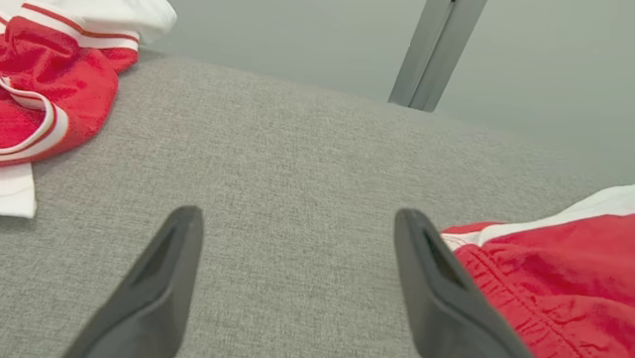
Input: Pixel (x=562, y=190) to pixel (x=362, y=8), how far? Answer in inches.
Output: ~16.1 in
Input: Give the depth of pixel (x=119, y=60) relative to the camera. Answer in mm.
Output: ~331 mm
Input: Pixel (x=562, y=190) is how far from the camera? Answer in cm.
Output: ~35.3 cm
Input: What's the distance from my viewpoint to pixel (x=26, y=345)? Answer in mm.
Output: ~160 mm
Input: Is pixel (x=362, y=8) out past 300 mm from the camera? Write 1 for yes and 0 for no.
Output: 1
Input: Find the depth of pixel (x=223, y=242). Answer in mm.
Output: ~222 mm
